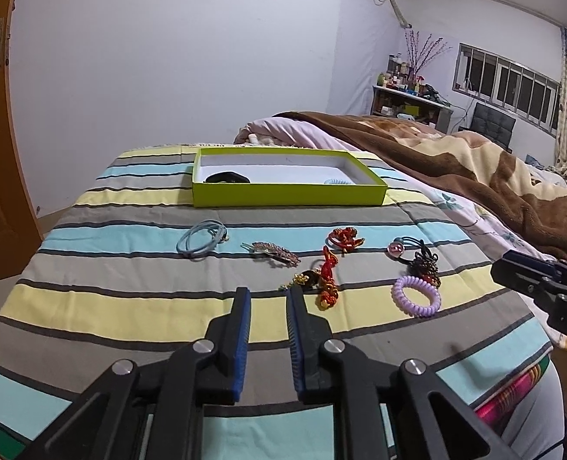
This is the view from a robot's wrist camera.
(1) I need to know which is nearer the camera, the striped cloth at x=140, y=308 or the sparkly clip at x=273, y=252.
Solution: the striped cloth
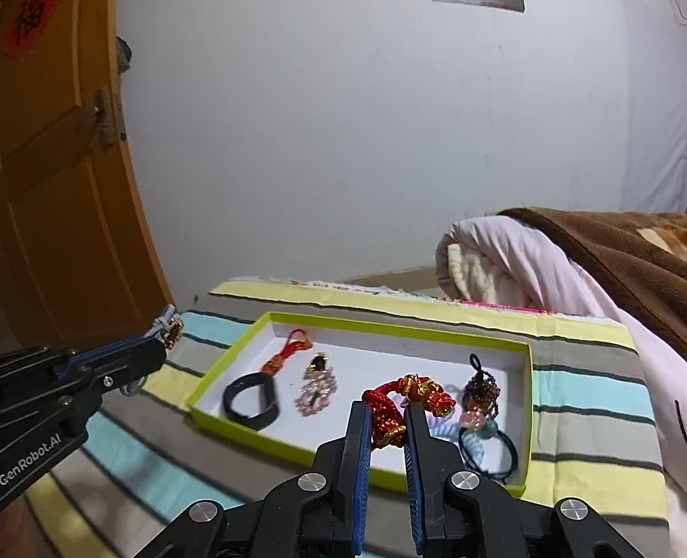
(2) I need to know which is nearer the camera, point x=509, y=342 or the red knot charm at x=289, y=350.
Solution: point x=509, y=342
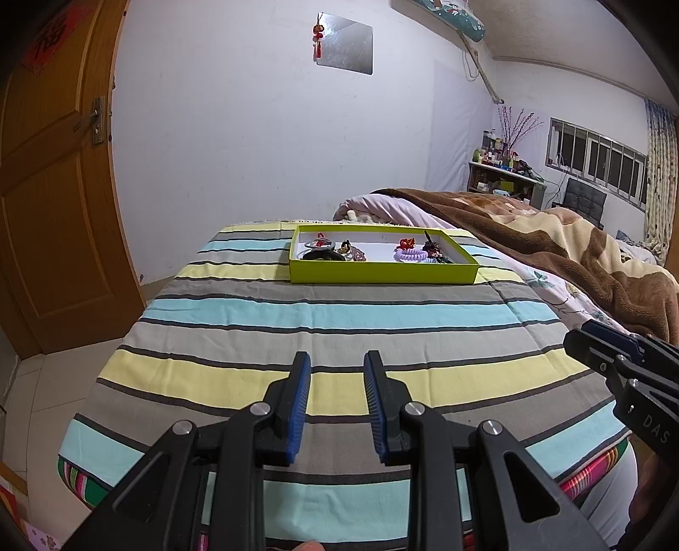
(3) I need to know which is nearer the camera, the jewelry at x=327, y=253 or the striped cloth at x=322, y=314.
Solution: the striped cloth
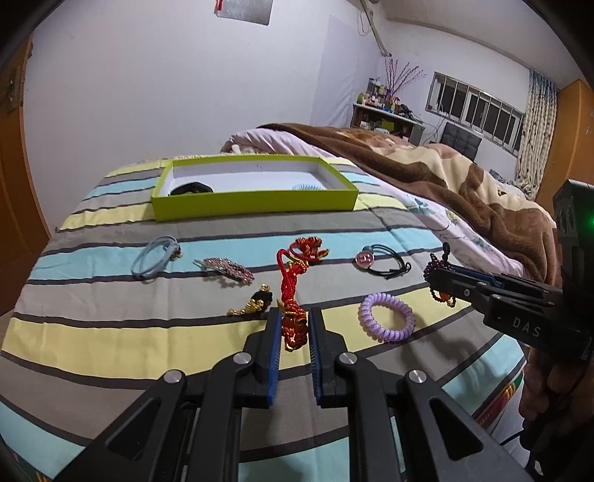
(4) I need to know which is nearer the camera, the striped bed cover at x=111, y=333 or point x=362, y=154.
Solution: the striped bed cover at x=111, y=333
